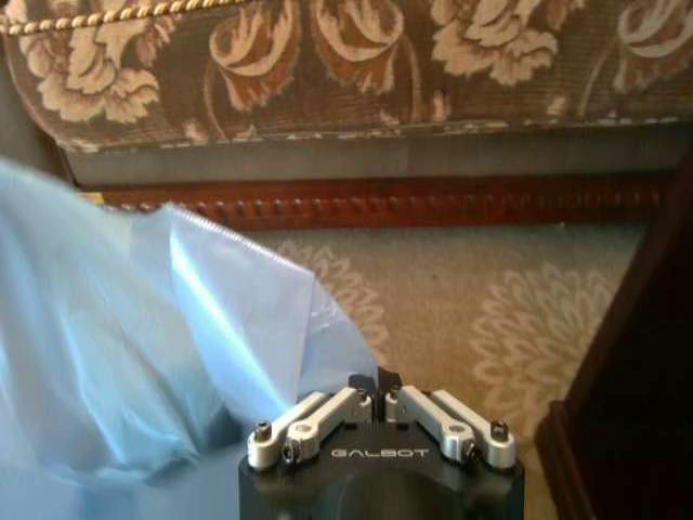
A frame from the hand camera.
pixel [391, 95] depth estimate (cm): 53.8
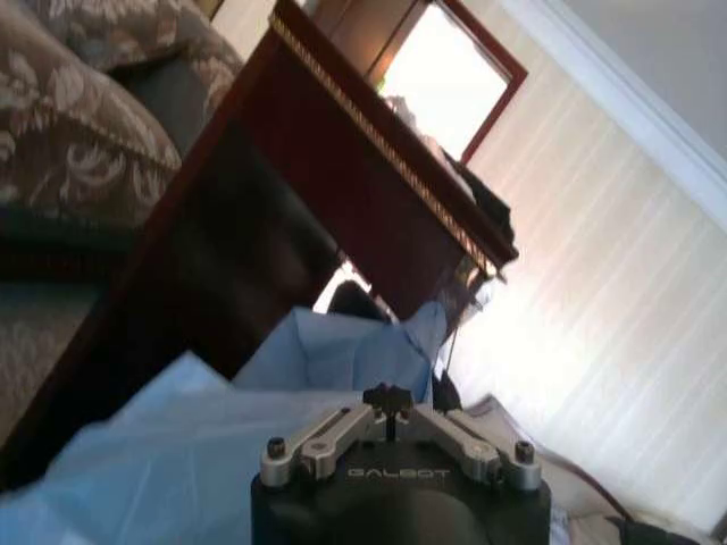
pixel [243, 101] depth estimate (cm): 59.5
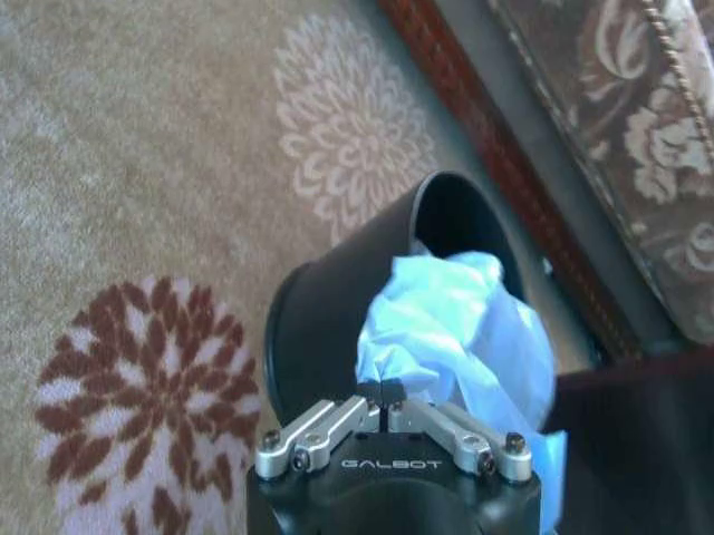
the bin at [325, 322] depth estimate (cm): 39.3
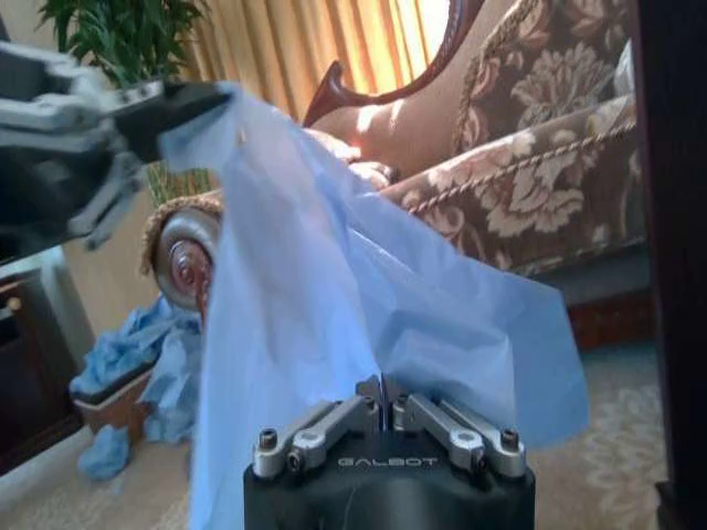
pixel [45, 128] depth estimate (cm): 17.2
